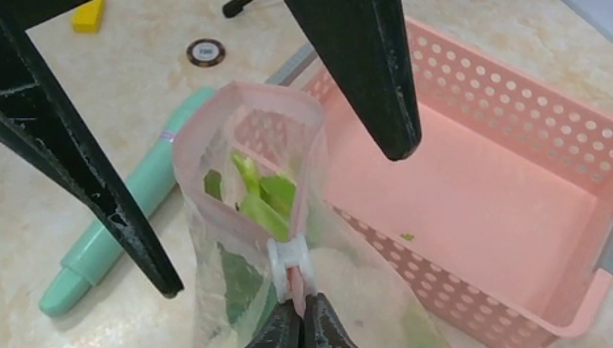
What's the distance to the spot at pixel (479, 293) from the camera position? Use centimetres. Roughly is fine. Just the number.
38

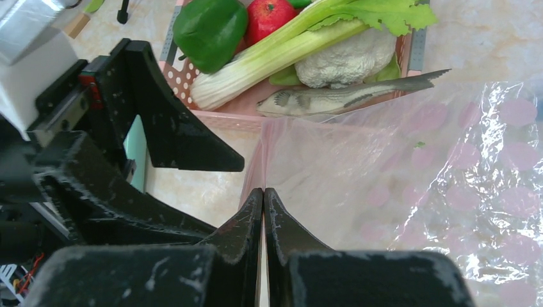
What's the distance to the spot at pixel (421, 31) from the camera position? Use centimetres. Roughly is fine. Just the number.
26

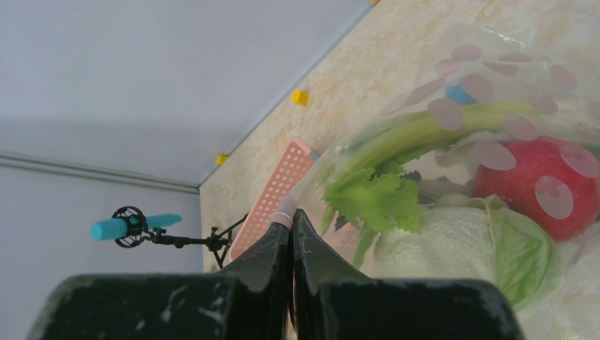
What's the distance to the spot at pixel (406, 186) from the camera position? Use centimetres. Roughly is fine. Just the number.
20

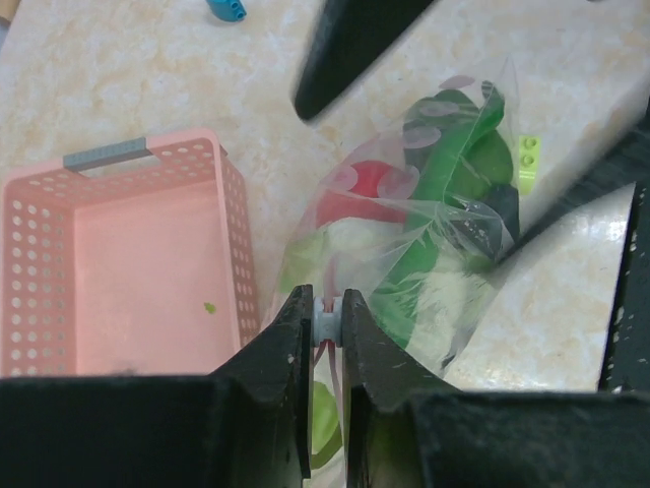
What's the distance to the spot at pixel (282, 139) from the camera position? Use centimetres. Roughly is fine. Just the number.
44

